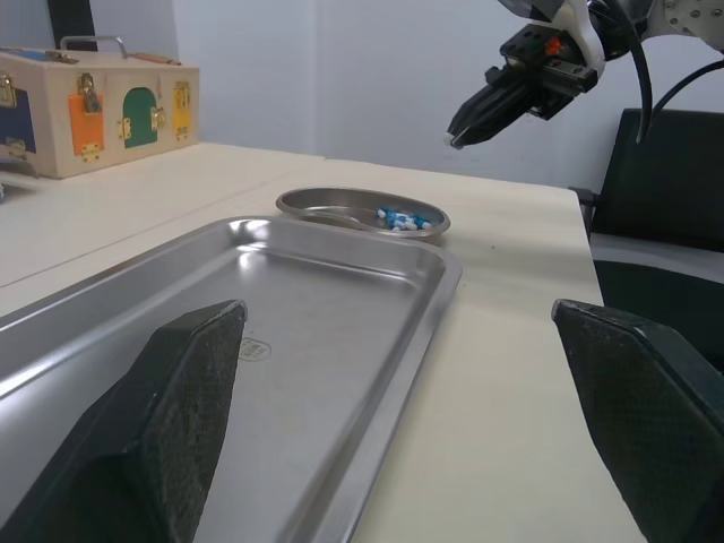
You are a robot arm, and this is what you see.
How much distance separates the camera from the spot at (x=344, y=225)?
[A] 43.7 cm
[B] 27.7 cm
A
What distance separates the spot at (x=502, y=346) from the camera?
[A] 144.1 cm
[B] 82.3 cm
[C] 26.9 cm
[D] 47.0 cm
C
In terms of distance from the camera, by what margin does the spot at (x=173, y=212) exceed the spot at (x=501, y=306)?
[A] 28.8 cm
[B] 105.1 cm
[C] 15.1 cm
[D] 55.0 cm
C
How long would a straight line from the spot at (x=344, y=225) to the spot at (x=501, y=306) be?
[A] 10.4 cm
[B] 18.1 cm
B
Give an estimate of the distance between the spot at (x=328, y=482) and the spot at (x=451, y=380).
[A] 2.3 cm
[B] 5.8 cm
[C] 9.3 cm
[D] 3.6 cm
C
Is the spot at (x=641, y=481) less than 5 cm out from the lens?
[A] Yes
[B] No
B
